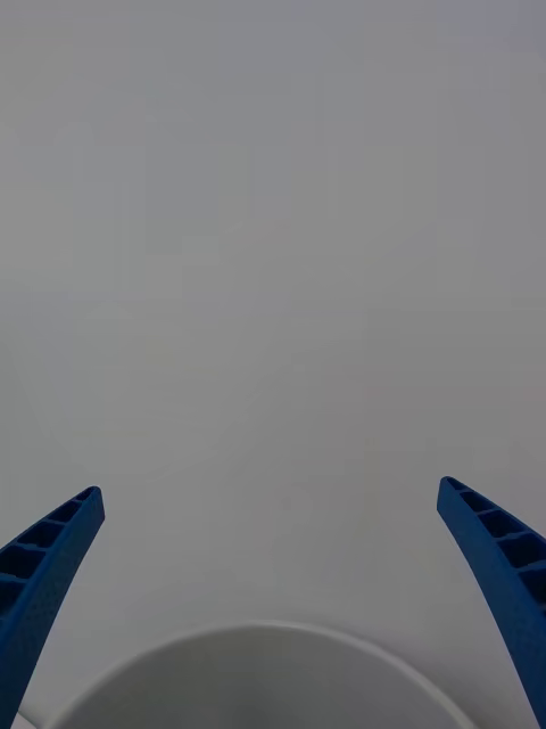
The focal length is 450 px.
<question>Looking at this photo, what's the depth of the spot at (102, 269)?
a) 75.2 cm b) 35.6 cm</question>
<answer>b</answer>
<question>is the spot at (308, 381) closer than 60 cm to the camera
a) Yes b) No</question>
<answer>a</answer>
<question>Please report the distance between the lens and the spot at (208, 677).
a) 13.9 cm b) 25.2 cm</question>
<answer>b</answer>
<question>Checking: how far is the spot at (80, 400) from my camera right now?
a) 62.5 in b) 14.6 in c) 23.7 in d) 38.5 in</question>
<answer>b</answer>
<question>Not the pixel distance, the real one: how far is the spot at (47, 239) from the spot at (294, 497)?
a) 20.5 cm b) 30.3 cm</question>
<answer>b</answer>
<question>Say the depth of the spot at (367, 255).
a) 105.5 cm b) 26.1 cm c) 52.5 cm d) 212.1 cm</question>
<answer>b</answer>
